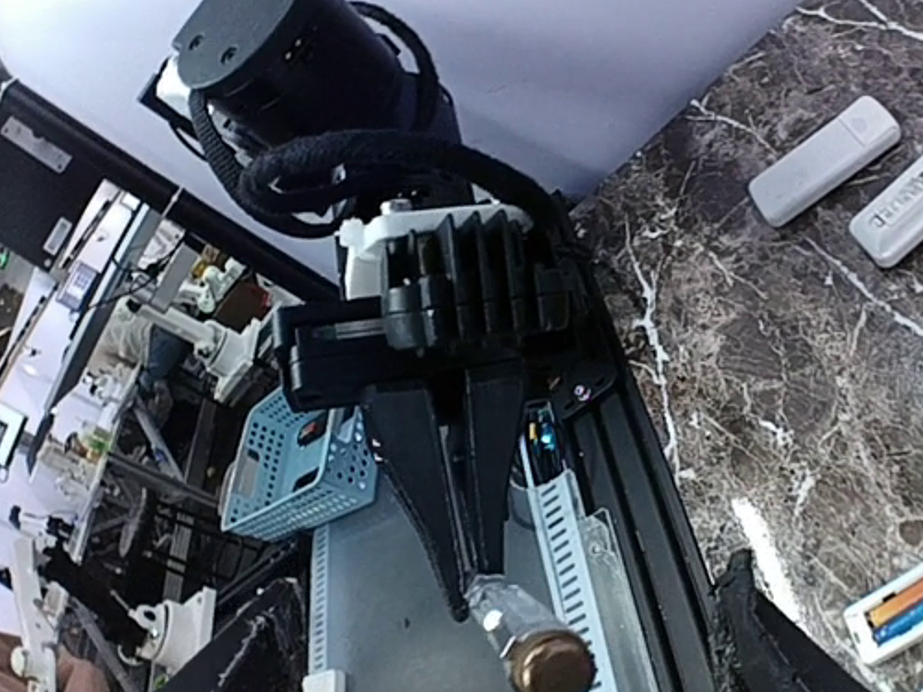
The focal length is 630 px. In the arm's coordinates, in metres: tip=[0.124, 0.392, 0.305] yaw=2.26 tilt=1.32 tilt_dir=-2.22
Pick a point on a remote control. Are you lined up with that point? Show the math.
Remote control: at (918, 615)
Spot straight below the gripper: (896, 679)
Error right in the picture ≈ 0.023 m
Error up in the picture ≈ 0.028 m
Picture right, in the arm's axes = (cos(yaw), sin(yaw)) = (cos(2.26), sin(2.26)) = (-0.636, 0.772)
Picture up, in the arm's axes = (-sin(yaw), cos(yaw)) = (-0.772, -0.636)
Move = error right × picture right + error up × picture up = 0.023 × (-0.636, 0.772) + 0.028 × (-0.772, -0.636) = (-0.036, 0.000) m
Goal = tip + move = (0.124, 0.392) + (-0.036, 0.000) = (0.088, 0.392) m
Distance to move = √((-0.036)² + 0.000²) = 0.036 m
Lined up (within 0.02 m)? 0.036 ≥ 0.02, so no
